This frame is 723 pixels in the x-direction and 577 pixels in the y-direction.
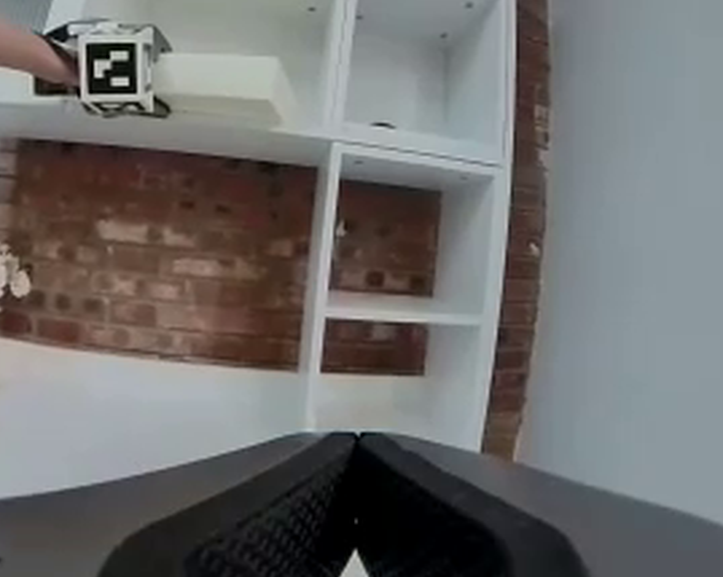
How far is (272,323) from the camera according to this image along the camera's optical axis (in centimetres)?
89.1

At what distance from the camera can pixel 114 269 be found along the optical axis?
802mm

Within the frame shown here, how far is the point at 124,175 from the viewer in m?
0.779

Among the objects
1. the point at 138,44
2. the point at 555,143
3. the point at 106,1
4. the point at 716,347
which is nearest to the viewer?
the point at 138,44

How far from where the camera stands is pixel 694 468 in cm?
58.6

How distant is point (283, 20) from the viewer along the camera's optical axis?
73.0 cm

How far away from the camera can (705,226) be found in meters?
0.584

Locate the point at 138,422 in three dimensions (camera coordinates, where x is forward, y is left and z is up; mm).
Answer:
(761, 451, -283)

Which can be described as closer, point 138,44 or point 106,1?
point 138,44

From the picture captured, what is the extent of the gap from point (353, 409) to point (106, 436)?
1.706 ft

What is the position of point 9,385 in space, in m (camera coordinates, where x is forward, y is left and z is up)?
(0.666, 0.704, -0.215)

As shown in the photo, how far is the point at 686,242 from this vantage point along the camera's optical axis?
0.624 metres

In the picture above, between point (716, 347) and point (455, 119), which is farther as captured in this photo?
point (455, 119)

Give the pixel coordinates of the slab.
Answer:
[240, 92]

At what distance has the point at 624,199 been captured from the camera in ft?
2.501

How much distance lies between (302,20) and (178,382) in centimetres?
78.9

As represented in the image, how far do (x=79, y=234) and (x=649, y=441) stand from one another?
1.250m

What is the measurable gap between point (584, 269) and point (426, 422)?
50.3cm
